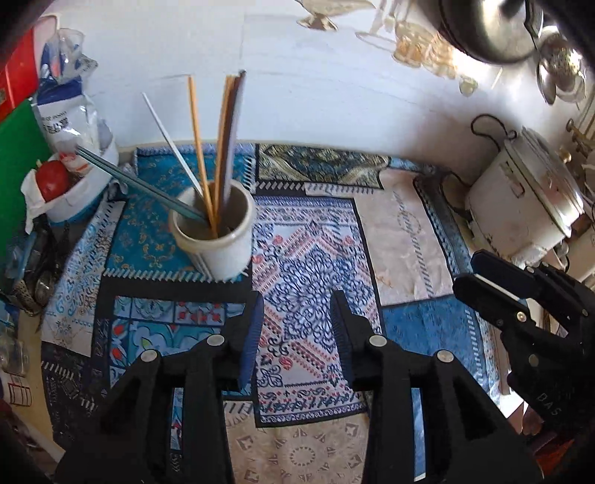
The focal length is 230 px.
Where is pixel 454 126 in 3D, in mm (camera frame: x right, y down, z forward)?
(312, -226, 334)

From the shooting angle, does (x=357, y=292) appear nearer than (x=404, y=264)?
Yes

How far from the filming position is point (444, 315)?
298mm

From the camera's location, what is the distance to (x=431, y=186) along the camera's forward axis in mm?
458

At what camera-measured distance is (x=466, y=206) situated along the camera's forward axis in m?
0.412

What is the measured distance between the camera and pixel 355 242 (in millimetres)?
343

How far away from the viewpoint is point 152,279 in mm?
258

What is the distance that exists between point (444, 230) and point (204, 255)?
0.435 metres

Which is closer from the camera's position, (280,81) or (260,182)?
(280,81)

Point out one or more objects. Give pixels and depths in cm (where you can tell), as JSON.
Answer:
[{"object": "flour bag", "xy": [70, 115]}, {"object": "patterned cloth", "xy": [308, 238], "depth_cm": 33.2}, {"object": "white cooker", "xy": [521, 201]}]

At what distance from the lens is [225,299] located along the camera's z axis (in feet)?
0.873

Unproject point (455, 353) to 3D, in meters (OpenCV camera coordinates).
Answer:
(0.250, 0.180, 0.265)

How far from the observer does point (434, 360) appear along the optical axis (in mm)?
64

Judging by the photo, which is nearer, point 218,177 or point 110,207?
point 218,177

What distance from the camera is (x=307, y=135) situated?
0.368m

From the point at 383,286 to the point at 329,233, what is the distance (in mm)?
112

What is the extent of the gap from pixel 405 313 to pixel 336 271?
0.395ft

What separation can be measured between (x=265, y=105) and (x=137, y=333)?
1.226 ft
